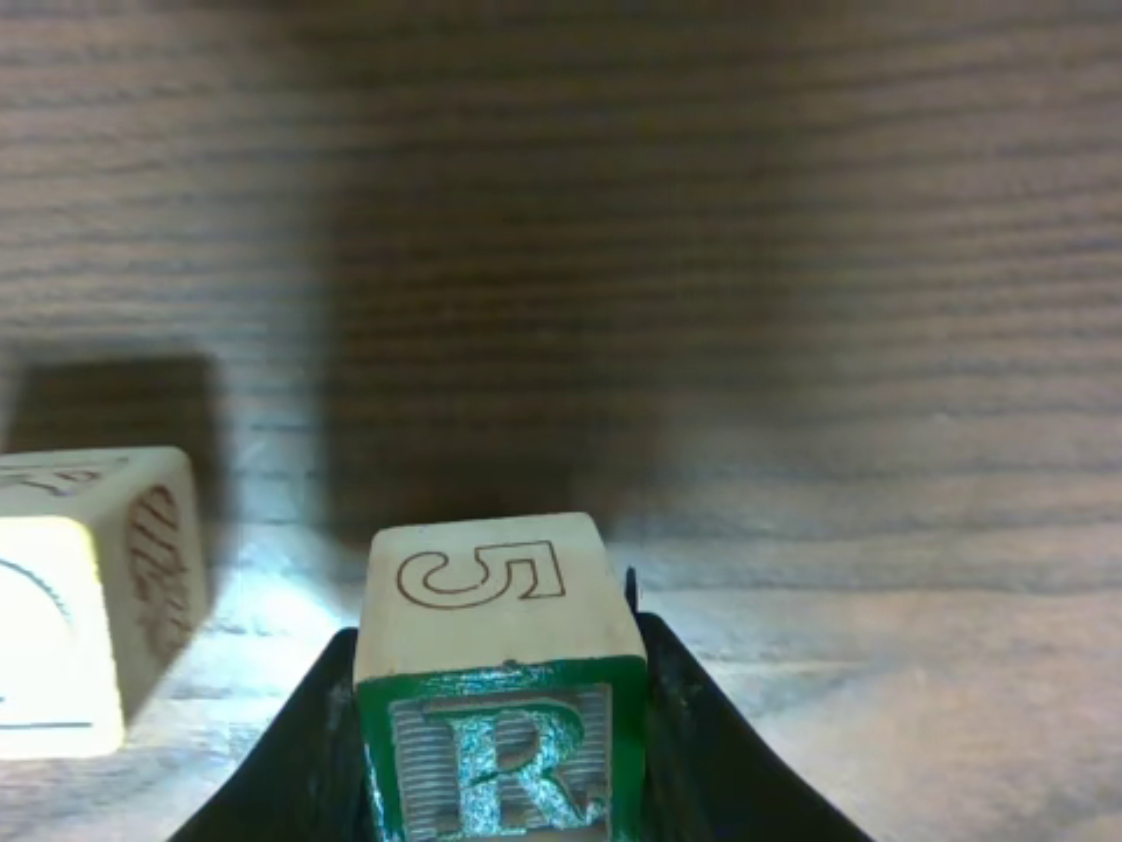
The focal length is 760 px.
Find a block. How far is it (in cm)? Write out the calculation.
Position in the image: (499, 651)
Opposite edges: (354, 679), (646, 676)
Size in pixels = √((646 − 354)² + (679 − 676)²) = 292 px
True size ≈ 3.0 cm
Distance from the camera = focal length × true size / size in pixels = 760 × 3.0 / 292 = 7.8 cm
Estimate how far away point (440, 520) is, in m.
0.113
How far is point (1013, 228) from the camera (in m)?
0.104
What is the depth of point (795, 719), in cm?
12.0
